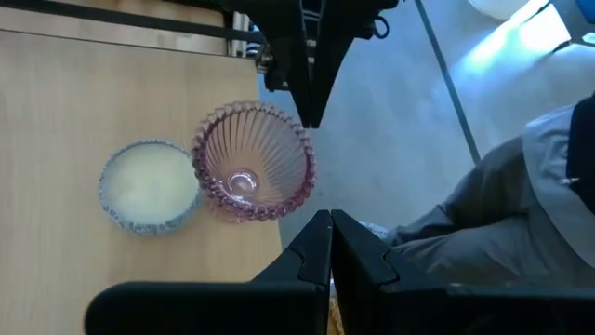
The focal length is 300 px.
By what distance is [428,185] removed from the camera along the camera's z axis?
1.582 meters

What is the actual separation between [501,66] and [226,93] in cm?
280.8

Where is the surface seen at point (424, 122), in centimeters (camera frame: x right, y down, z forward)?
(73.1, -28.4, 176.8)

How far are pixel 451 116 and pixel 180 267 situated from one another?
2017 mm

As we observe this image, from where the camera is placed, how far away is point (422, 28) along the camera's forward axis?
2163 millimetres

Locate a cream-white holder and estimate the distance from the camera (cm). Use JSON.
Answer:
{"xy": [148, 186], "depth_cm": 20.1}

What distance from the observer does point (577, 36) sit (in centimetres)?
279.9

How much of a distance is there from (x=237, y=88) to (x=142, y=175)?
118mm

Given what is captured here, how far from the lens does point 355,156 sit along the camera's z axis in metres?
1.473

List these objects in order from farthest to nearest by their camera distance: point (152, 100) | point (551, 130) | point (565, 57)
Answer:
point (565, 57) → point (551, 130) → point (152, 100)

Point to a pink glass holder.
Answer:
(251, 160)

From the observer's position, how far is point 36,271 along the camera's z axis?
17.9cm

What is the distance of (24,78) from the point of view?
0.702 feet

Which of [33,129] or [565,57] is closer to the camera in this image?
[33,129]

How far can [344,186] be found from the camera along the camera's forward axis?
4.552ft

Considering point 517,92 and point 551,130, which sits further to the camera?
point 517,92

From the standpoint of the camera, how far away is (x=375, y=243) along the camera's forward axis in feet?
0.251

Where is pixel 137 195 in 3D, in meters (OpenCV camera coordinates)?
(-0.107, 0.016, 0.195)

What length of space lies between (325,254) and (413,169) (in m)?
1.624
